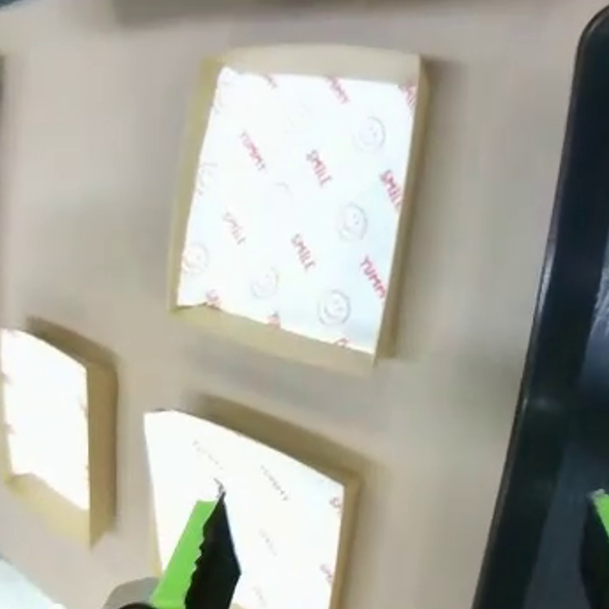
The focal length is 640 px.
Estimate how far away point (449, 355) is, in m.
0.296
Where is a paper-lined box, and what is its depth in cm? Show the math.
Location: (293, 202)
Edge pixels: (273, 351), (315, 47)
Size in the image = sqrt((315 - 273)^2 + (351 - 47)^2) = 307 px
True size: about 16.2 cm
Depth = focal length * true size / size in the image = 640 * 16.2 / 307 = 33.8 cm
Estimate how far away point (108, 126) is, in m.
0.386
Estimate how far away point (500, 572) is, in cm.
27.4
